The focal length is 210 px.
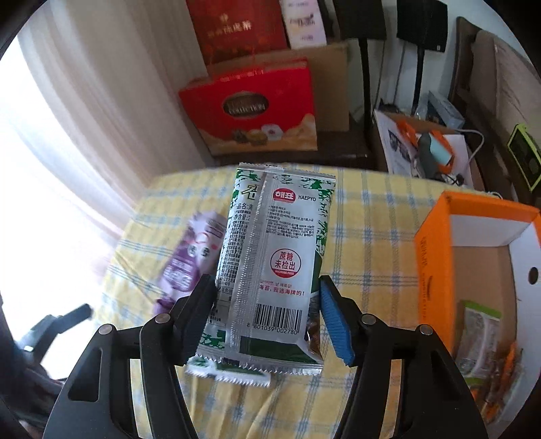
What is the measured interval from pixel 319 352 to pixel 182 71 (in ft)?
2.054

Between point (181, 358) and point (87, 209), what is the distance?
1.359ft

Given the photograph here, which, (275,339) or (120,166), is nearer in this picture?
(275,339)

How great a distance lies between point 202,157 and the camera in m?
0.494

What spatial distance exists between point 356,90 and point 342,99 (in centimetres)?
30.9

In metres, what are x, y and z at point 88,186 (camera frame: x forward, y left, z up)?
(0.264, 0.314, 0.067)

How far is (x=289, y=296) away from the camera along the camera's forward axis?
4.14 inches

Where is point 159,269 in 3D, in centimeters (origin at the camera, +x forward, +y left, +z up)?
(22.4, 12.7, -5.5)

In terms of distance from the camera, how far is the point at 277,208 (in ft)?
0.425

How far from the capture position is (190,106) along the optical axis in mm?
457

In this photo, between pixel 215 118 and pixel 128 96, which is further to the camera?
pixel 215 118

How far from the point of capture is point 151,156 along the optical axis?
346mm

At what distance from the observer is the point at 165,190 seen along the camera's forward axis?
0.998 ft

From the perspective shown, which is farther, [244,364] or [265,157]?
[265,157]

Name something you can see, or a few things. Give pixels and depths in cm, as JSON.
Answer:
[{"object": "checked tablecloth", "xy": [369, 236], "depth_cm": 18.8}, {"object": "open orange box", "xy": [436, 257], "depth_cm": 11.3}, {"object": "green-and-silver seaweed packet", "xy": [274, 257], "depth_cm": 11.5}]

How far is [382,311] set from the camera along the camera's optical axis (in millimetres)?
149

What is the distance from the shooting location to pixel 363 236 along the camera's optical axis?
19.0 centimetres

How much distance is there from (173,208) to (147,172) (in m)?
0.139
